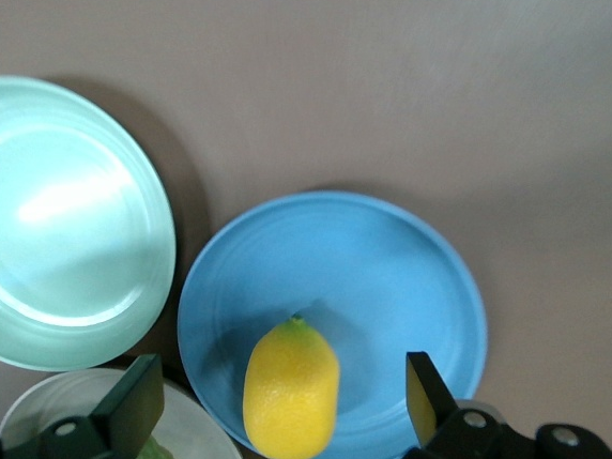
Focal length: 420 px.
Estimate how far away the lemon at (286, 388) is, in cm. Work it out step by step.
Real size ≈ 5.3 cm
Edge pixels: (243, 385), (337, 393)
Apparent size = √((337 - 243)² + (393 - 385)²) = 94 px
Depth = focal length × real size / apparent size = 420 × 5.3 / 94 = 23.7 cm
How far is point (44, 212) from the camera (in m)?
0.280
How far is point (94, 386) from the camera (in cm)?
30.4
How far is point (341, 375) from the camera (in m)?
0.276
